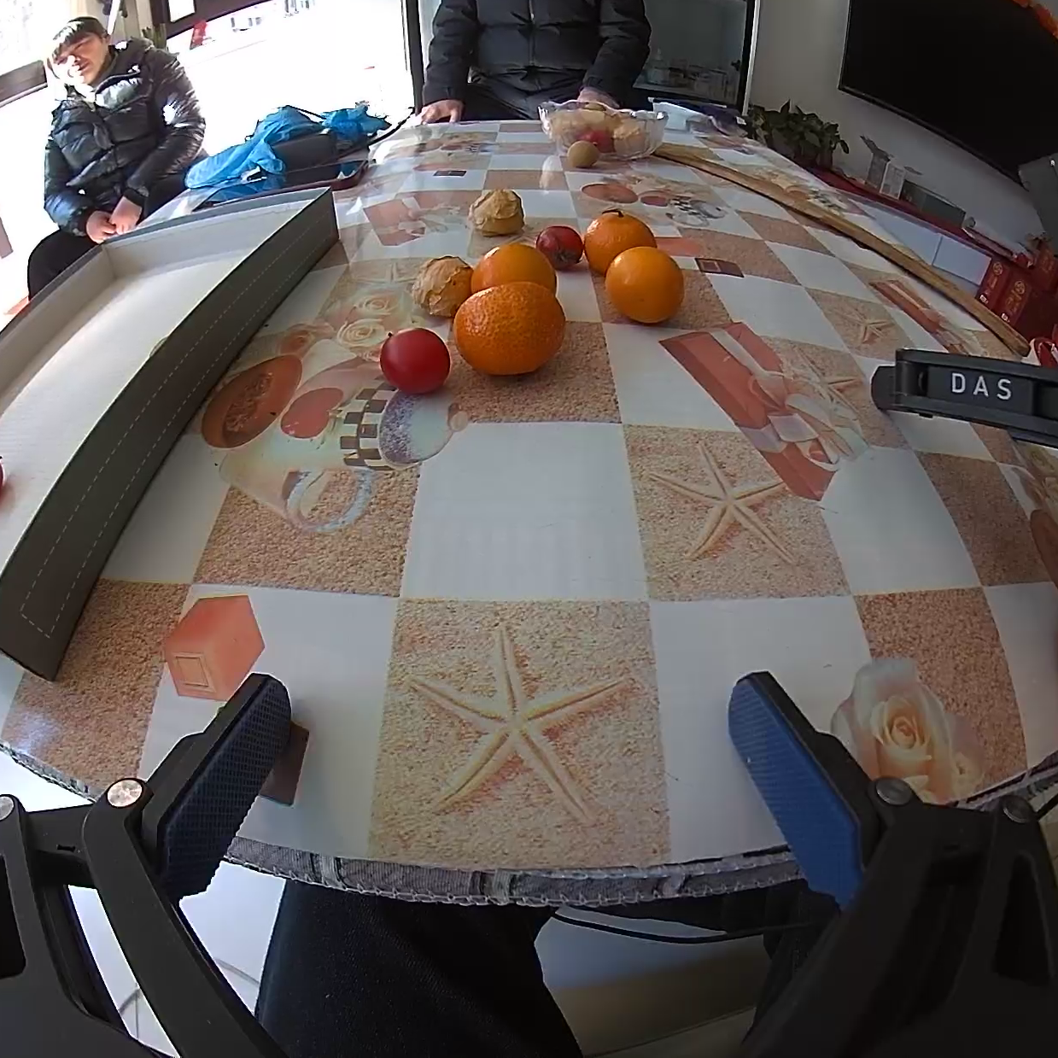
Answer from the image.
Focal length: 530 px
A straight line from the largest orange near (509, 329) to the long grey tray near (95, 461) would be 139 millimetres long.
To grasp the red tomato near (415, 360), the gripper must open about 24 millimetres.
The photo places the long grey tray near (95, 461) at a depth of 124 millimetres.
